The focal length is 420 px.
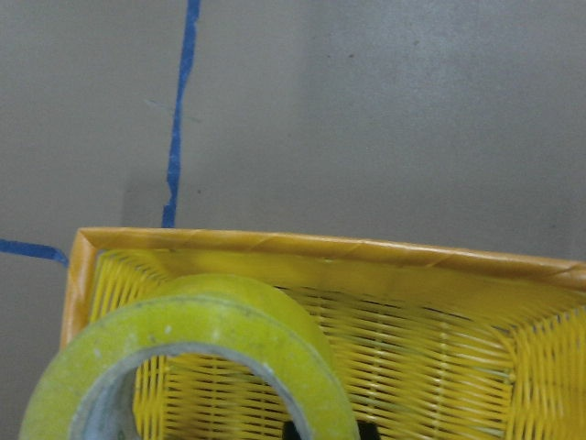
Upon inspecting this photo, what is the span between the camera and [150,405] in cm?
27.9

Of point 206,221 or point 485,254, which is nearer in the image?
point 485,254

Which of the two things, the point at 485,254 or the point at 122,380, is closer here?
the point at 122,380

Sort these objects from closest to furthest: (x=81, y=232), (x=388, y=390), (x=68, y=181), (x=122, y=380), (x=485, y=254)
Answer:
(x=122, y=380) → (x=485, y=254) → (x=81, y=232) → (x=388, y=390) → (x=68, y=181)

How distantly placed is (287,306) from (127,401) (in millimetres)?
71

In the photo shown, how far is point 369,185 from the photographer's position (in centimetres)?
27.7

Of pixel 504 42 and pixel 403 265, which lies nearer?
pixel 403 265

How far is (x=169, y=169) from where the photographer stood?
304 mm

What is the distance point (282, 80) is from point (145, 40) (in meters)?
0.11

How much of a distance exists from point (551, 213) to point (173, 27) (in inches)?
11.13

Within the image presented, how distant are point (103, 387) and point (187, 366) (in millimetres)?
172

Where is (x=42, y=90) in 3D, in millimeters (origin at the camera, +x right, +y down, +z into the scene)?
(-195, -100, 328)

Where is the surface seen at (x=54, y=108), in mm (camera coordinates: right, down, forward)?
(-184, -85, 325)

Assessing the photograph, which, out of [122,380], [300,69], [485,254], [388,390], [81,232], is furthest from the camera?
[300,69]

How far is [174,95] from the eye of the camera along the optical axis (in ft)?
1.00

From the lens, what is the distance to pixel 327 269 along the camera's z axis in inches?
9.02

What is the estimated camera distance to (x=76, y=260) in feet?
0.79

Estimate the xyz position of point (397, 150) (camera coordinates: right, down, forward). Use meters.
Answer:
(0.067, -0.044, 0.274)

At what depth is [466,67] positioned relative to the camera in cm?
26.7

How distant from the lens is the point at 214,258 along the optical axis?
0.774ft

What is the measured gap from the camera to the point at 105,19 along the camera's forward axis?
319 millimetres

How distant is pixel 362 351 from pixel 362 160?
0.399 feet

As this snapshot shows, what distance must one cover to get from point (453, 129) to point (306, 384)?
205 mm
